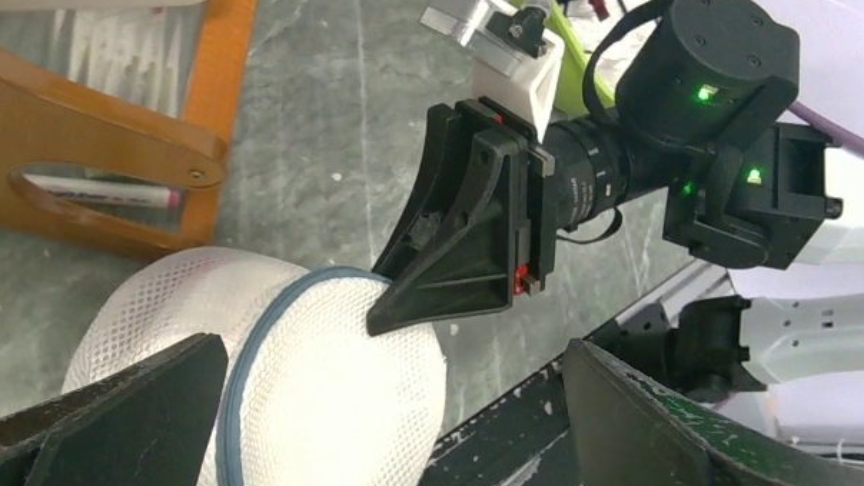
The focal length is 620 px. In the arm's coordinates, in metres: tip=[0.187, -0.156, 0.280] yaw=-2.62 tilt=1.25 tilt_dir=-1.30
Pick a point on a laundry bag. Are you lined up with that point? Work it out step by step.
Laundry bag: pixel (332, 396)
Spot straight below the gripper: (119, 400)
Gap right in the picture: about 0.074 m
Gap up in the picture: about 0.000 m
Picture right, in the arm's axes = (cos(yaw), sin(yaw)) = (cos(-2.62), sin(-2.62)) = (-0.867, -0.498)
Picture up, in the arm's axes = (-sin(yaw), cos(yaw)) = (0.498, -0.867)
Move = gap right * picture right + gap up * picture up = 0.074 * (-0.867, -0.498) + 0.000 * (0.498, -0.867) = (-0.064, -0.037) m
Target = tip + move = (0.187, -0.156) + (-0.064, -0.037) = (0.123, -0.193) m
Length of the move = sqrt((-0.064)^2 + (-0.037)^2) = 0.074 m
Lined up (within 0.02 m)? 0.074 >= 0.02, so no
